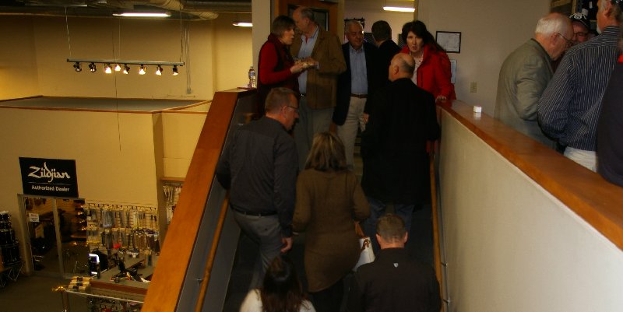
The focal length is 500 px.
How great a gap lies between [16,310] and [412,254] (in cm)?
957

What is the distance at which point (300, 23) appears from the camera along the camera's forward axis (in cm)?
466

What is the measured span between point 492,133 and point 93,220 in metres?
10.9

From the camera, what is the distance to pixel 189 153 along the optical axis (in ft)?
35.5

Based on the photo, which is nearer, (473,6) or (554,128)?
(554,128)

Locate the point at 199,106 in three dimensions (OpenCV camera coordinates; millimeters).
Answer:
(-2852, -1252, 12812)

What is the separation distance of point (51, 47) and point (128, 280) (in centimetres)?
911

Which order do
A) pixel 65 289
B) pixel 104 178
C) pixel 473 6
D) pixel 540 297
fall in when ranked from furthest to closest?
pixel 104 178, pixel 65 289, pixel 473 6, pixel 540 297

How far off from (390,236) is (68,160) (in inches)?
406

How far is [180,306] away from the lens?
3.20 m

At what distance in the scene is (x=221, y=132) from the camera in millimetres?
3842

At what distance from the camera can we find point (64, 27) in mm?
14922

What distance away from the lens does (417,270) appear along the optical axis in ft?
8.31

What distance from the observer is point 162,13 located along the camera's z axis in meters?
11.0

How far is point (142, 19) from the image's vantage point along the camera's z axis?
47.5ft

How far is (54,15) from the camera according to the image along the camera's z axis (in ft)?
45.7

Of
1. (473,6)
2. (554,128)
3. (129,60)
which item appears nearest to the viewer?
(554,128)

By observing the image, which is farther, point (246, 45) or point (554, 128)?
point (246, 45)

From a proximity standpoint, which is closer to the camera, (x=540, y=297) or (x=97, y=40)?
(x=540, y=297)

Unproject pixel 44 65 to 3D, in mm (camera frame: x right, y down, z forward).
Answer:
(-8068, -2732, 15188)

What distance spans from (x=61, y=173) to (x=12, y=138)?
4.63ft

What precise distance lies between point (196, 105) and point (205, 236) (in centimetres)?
933

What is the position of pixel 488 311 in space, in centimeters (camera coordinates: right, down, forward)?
(79, 70, 225)
